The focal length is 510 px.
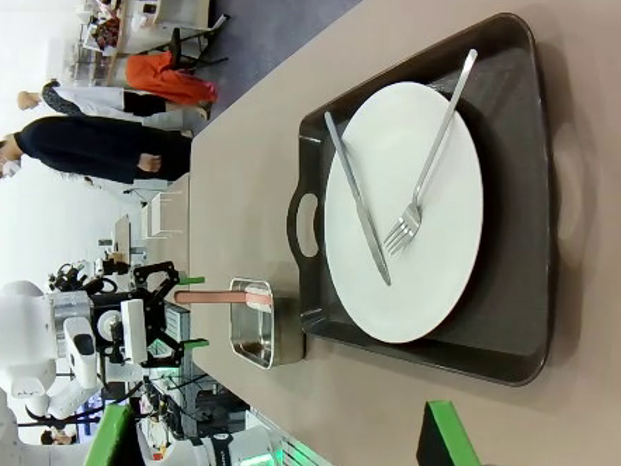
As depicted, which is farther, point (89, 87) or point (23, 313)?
point (89, 87)

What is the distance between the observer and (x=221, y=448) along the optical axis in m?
1.108

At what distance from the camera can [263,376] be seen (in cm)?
85.9

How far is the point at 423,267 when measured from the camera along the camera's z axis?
0.471 meters

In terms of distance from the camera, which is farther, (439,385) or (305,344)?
(305,344)

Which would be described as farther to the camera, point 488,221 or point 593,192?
point 488,221

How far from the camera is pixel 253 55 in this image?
3.434 meters

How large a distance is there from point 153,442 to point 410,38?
2.744 metres

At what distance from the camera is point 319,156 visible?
67.5cm

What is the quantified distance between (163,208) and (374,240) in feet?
6.927

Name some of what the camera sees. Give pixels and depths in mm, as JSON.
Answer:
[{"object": "plate", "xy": [423, 145], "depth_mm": 475}]

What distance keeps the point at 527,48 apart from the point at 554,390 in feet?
0.880

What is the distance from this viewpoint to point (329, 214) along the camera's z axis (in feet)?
2.030

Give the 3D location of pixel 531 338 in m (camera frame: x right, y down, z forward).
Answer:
(0.176, 0.081, 0.371)

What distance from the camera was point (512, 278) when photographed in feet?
1.294

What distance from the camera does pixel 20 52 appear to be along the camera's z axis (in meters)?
4.040

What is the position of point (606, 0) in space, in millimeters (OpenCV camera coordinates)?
(219, -177, 307)

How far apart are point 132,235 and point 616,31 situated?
4091mm
